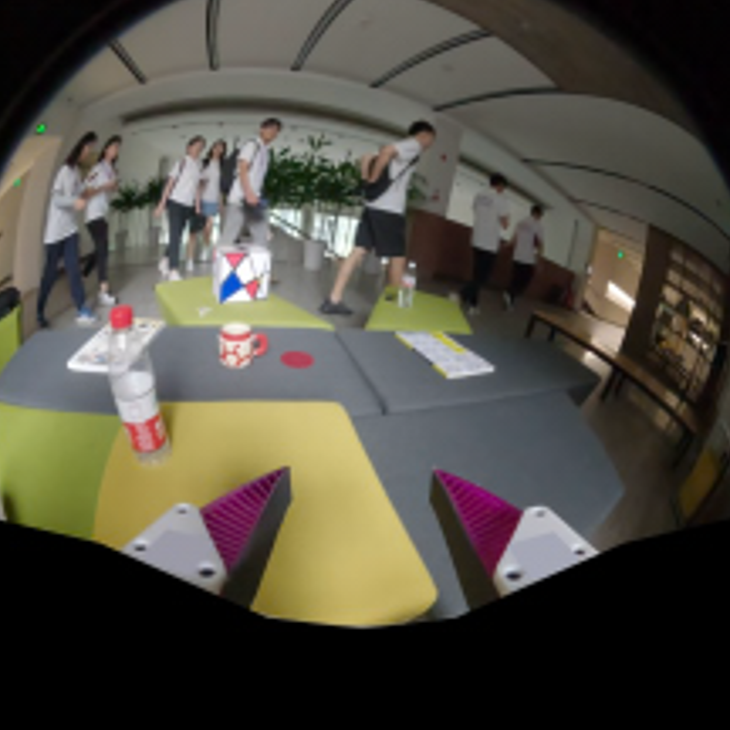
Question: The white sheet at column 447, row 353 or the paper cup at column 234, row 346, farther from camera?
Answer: Between the white sheet at column 447, row 353 and the paper cup at column 234, row 346, the object deeper in the scene is the white sheet.

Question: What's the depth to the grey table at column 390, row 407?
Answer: Relative to the camera, the grey table at column 390, row 407 sits at a depth of 68.4 cm.

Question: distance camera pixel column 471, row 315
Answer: Seen from the camera, pixel column 471, row 315 lies at a depth of 329.8 cm.

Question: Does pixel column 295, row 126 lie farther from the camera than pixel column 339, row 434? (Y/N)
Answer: Y

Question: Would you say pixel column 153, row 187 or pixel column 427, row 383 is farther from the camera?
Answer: In this photo, of pixel column 153, row 187 and pixel column 427, row 383, the more distant one is pixel column 153, row 187.

